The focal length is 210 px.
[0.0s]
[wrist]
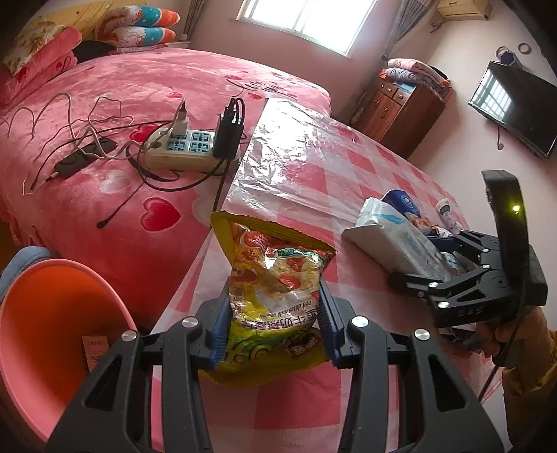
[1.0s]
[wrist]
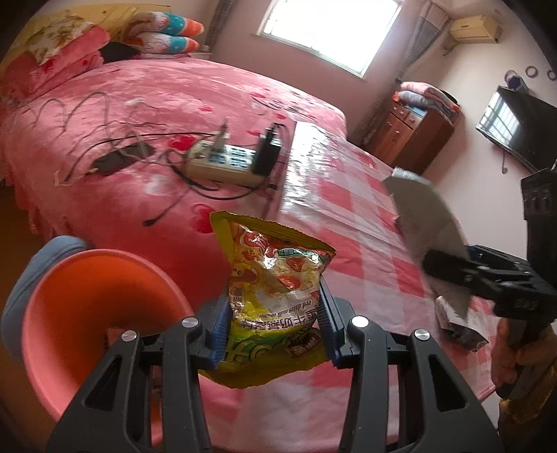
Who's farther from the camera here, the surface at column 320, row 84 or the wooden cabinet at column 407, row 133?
The surface at column 320, row 84

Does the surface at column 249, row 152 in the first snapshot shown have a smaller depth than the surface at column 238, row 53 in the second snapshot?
Yes

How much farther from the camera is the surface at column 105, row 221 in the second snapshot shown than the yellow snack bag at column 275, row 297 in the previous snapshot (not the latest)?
15.2 centimeters

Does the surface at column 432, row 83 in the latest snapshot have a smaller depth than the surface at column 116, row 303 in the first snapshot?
No

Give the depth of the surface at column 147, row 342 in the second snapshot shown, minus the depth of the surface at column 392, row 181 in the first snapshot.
-27.3 centimeters

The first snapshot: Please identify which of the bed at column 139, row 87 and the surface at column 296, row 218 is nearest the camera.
The surface at column 296, row 218

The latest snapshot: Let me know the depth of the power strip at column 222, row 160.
37.8 centimeters

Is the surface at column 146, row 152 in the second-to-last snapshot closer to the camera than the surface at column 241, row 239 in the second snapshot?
No

